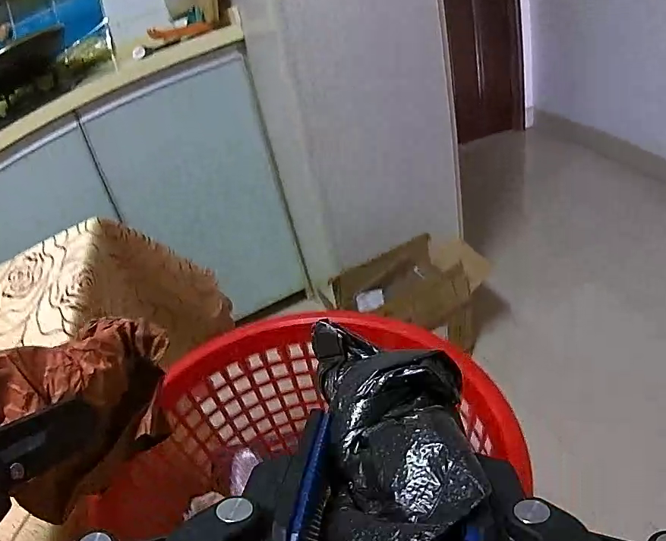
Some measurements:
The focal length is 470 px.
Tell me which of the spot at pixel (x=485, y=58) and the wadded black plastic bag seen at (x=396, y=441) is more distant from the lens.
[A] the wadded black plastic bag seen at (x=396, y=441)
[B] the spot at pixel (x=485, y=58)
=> B
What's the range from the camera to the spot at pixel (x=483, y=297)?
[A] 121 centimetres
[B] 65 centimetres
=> A
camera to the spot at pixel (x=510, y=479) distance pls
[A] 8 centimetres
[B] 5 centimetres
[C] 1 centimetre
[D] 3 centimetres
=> A
